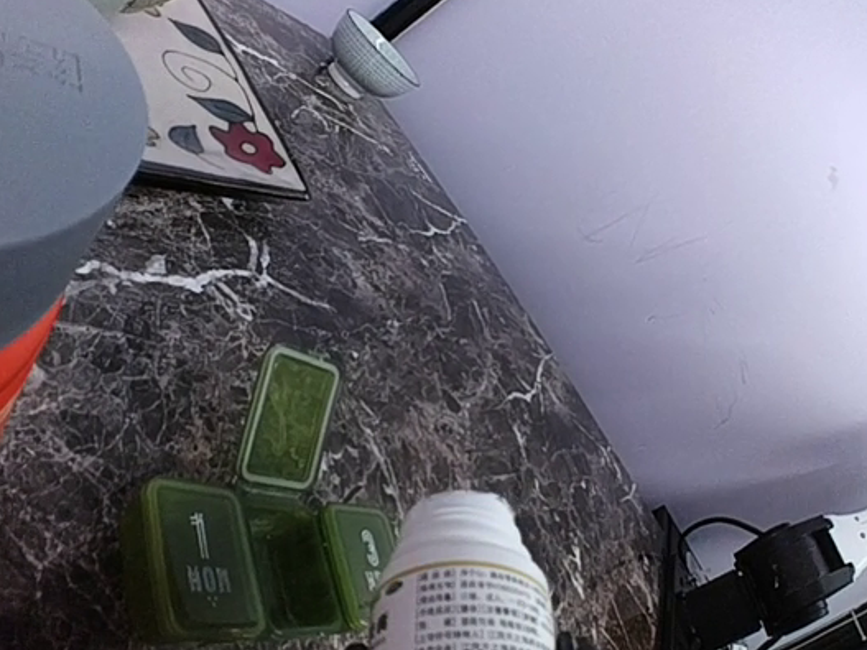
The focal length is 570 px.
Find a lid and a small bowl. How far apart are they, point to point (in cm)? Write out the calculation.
Lid: at (287, 417), depth ≈ 15.7 cm
Small bowl: at (375, 60), depth ≈ 47.7 cm
Offset across the image ≈ 30.5 cm
Depth offset = 47.7 - 15.7 = 32.0 cm
Total distance = √(offset across the image² + depth offset²) = √(30.5² + 32.0²) = 44.2 cm
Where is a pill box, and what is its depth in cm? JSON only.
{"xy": [191, 558], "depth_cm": 11.4}
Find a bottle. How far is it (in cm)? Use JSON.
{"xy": [463, 636], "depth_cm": 7.9}
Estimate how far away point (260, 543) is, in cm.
15.3
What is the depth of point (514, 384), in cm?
43.7
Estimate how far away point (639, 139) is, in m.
0.607
